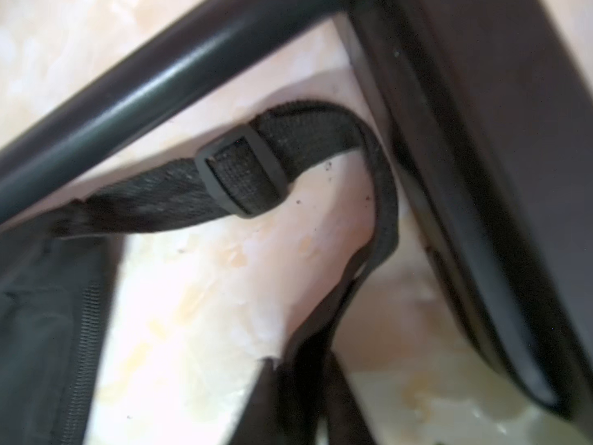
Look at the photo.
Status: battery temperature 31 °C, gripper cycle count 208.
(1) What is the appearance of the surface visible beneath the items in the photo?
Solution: The surface is pale and glossy, with a mottled cream and yellowish pattern.
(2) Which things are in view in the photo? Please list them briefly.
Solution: A strap with a buckle, part of a zippered fabric item, dark bars
(3) What's the distance from my viewpoint to the strap at pixel (317, 131)?
Solution: about 89 mm
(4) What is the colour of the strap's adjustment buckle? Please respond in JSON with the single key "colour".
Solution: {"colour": "black"}
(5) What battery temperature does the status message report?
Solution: The reported battery temperature is 31 °C.
